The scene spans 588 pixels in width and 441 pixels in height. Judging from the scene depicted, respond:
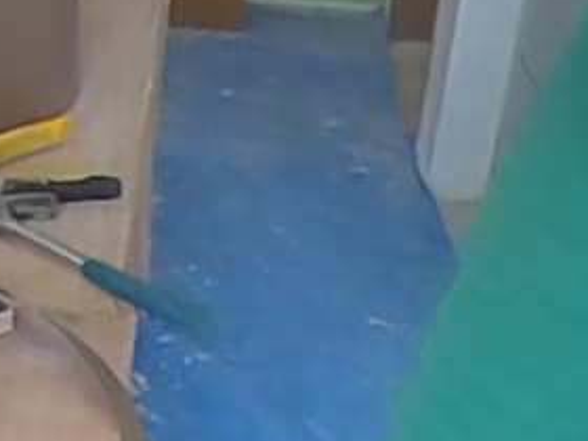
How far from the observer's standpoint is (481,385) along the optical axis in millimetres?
371

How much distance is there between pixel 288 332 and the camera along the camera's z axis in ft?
6.620

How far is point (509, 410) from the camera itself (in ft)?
1.185

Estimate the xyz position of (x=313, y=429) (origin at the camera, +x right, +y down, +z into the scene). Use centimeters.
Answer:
(3.0, 31.8, 179.9)

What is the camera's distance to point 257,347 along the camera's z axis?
6.422 ft

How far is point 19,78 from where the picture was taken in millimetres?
1409

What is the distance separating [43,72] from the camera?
1.422 meters

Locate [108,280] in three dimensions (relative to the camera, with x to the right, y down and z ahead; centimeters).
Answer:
(-14.8, 4.8, 93.8)

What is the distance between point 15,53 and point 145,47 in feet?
0.504

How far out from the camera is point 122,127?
116.3 centimetres

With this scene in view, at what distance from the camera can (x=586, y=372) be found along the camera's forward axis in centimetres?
35.6

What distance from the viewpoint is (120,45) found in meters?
1.389

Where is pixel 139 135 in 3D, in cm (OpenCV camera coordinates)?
(-14.8, -8.1, 114.0)
